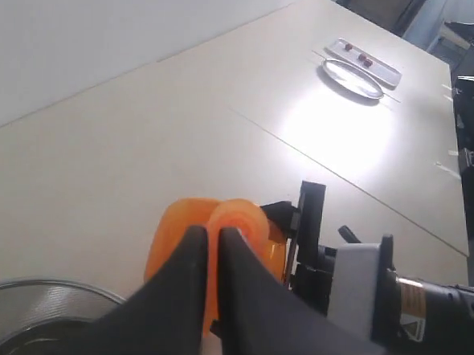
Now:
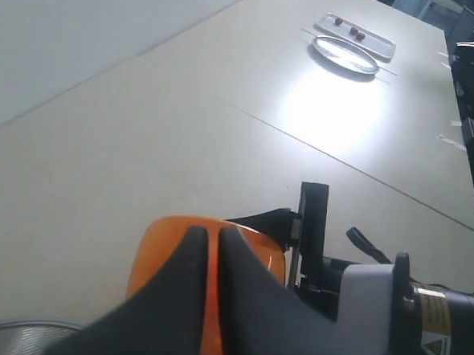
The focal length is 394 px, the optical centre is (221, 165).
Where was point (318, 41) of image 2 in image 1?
[327, 63]
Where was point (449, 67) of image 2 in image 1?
[451, 99]
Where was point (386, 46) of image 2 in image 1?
[392, 75]
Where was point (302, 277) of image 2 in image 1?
[298, 264]
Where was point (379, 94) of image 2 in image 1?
[382, 118]
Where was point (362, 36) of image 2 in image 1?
[370, 63]
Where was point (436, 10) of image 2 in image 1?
[444, 44]
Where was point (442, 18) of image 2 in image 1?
[449, 52]
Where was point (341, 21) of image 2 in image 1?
[351, 47]
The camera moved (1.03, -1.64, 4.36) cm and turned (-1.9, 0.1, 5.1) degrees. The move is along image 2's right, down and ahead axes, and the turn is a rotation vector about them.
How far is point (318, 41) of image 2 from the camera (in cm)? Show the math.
Same point in image 1: (327, 63)
Lens distortion: small
With the camera's turn undone = (327, 63) rotated by (1.9, -0.1, -5.1) degrees = (317, 40)
Parallax in x = 317 - 318 = -1 px, too small to triangulate
Estimated depth ≈ 103.9 cm
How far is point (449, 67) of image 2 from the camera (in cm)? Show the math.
Same point in image 1: (451, 99)
Lens distortion: small
With the camera's turn undone = (451, 99) rotated by (1.9, -0.1, -5.1) degrees = (444, 65)
Parallax in x = 444 - 449 = -5 px, too small to triangulate
Estimated depth ≈ 118.0 cm
